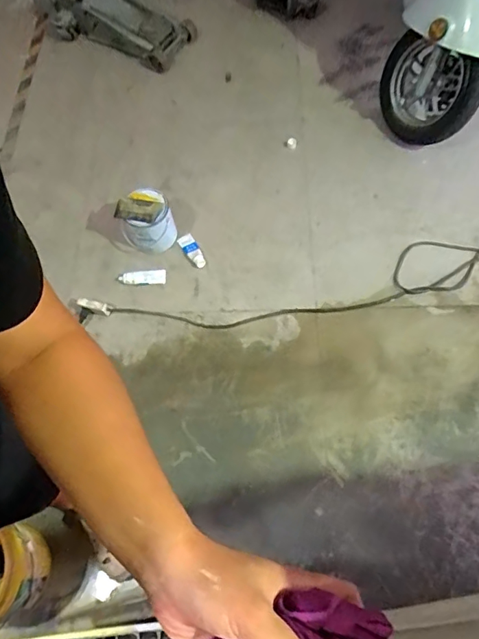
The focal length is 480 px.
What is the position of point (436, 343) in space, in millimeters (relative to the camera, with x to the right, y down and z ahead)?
(554, 68, 1343)

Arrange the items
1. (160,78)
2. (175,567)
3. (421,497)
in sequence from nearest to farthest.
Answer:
1. (175,567)
2. (421,497)
3. (160,78)

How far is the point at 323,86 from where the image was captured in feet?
4.967

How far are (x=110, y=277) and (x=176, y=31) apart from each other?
86.1 centimetres

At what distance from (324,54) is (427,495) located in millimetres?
1563

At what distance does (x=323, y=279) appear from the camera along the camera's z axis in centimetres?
136.5

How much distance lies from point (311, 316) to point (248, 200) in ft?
1.648

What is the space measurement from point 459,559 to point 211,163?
1365 millimetres

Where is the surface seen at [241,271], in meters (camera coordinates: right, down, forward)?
(0.005, -0.143, 1.420)

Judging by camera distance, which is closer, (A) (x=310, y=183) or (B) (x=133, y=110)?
(A) (x=310, y=183)

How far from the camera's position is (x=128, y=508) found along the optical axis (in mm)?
346

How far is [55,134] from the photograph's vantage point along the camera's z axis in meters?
1.703

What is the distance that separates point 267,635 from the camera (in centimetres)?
28.9

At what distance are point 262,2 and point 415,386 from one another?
1242 millimetres

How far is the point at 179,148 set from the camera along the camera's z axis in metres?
1.657

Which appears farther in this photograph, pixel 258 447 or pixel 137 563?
pixel 258 447

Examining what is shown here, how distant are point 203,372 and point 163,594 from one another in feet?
3.253

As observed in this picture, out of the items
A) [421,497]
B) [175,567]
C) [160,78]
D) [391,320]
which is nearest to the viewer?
[175,567]

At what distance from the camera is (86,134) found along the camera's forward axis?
166.3 centimetres

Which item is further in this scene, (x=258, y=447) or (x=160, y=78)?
(x=160, y=78)

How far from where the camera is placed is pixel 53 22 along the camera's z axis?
1.692m

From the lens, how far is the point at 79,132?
1.666m

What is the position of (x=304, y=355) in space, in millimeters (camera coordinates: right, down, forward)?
(180, 99, 1323)
